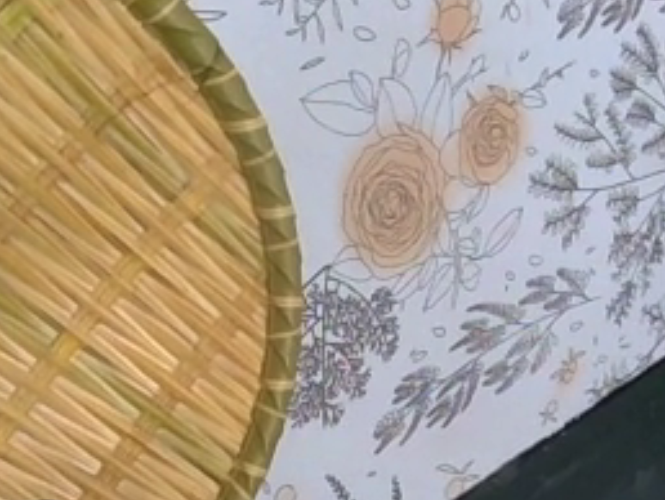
Input: Estimate the camera's range to point (x=1, y=225).
Output: 21.4cm.
Input: what is distance between point (x=99, y=248) and point (x=454, y=259)
Output: 12.6cm.
Input: distance from camera to point (x=454, y=259)?
Output: 31.6cm.
Input: am i right that point (x=248, y=279) is further from camera than point (x=539, y=320)
Output: No.
Input: Check whether point (x=308, y=264) lies at a greater depth than point (x=99, y=248).
Output: Yes.
Input: the camera and point (x=648, y=418) less than 90cm apart?
Output: Yes.
Input: What's the 3D distance point (x=1, y=225) to point (x=248, y=279)?
Output: 5.8cm.
